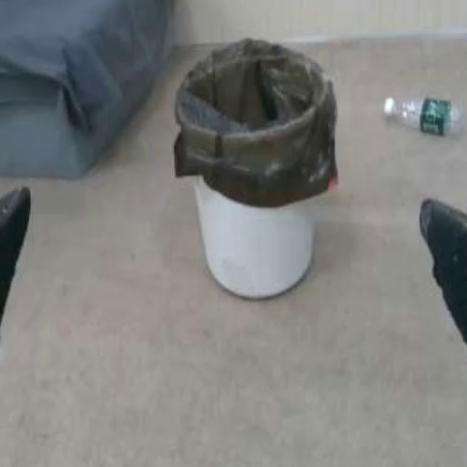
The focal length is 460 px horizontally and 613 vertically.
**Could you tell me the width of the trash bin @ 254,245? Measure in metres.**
0.247 metres.

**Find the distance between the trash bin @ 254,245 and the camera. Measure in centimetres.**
75.0 centimetres.

